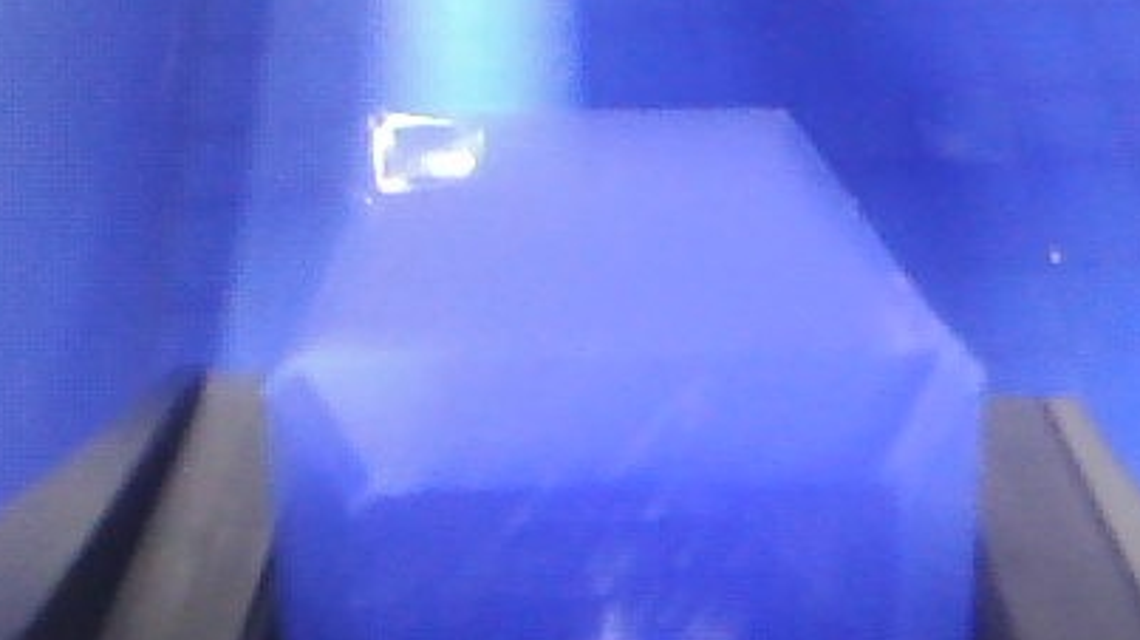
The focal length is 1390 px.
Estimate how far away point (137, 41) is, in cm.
37.4
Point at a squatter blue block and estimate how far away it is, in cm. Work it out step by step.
Pixel: (629, 420)
Edge pixels: (284, 513), (971, 513)
Size in pixels = 971 - 284 = 687 px
Physical size ≈ 4.2 cm
Depth = focal length × physical size / size in pixels = 1390 × 4.2 / 687 = 8.5 cm
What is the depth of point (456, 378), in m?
0.085
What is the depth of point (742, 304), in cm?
9.2
